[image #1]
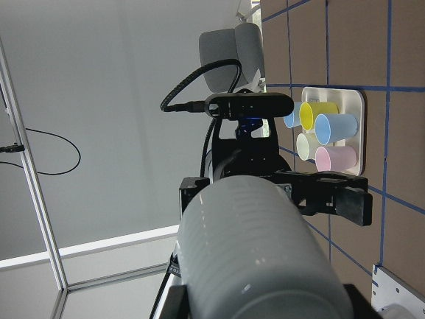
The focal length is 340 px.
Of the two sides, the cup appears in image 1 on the right.
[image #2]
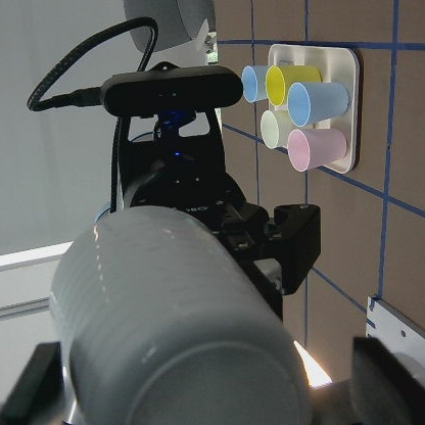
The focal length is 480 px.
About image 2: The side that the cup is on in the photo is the right.
